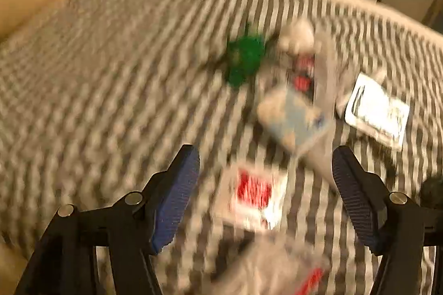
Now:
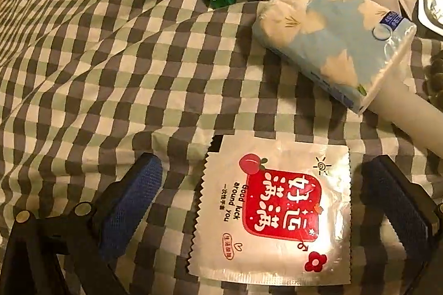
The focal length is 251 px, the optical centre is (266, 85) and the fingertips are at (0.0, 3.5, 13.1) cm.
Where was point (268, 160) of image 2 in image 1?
[250, 173]
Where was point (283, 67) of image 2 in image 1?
[263, 132]
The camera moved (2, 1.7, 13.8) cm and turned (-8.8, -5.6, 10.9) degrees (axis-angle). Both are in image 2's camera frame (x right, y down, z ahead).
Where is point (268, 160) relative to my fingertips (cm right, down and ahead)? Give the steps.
Same point in image 1: (250, 173)
Lens distortion: too large to triangulate
Estimated depth ≈ 10.4 cm
Right of the camera = (x - centre x) · depth / focal length = (268 - 266) · 10.4 / 251 = 0.1 cm
Down from the camera = (y - centre y) · depth / focal length = (160 - 85) · 10.4 / 251 = 3.1 cm
Offset = (right, down, depth) - fingertips = (0.1, 3.1, 10.4) - (0.0, 3.5, 13.1) = (0.1, -0.4, -2.7) cm
Between the fingers? yes
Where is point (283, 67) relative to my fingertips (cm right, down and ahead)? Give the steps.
Same point in image 1: (263, 132)
Lens distortion: small
Corrected for the turn = (263, 132) rotated by (8.8, 5.6, -10.9) degrees = (293, 91)
Parallax in y = 91 - 67 = 24 px
Pixels from centre = 91 - 85 = 6 px
Depth = (focal length · move down - pixels from centre · move ahead) / parallax = (251 · 1.7 - 6 · 13.8) / 24 = (426.7 - 82.8) / 24 = 343.9 / 24 = 14.3 cm
Right of the camera = (x - centre x) · depth / focal length = (283 - 266) · 14.3 / 251 = 1.0 cm
Down from the camera = (y - centre y) · depth / focal length = (67 - 85) · 14.3 / 251 = -1.0 cm
Offset = (right, down, depth) - fingertips = (1.0, -1.0, 14.3) - (0.0, 3.5, 13.1) = (1.0, -4.5, 1.2) cm
Between the fingers? no
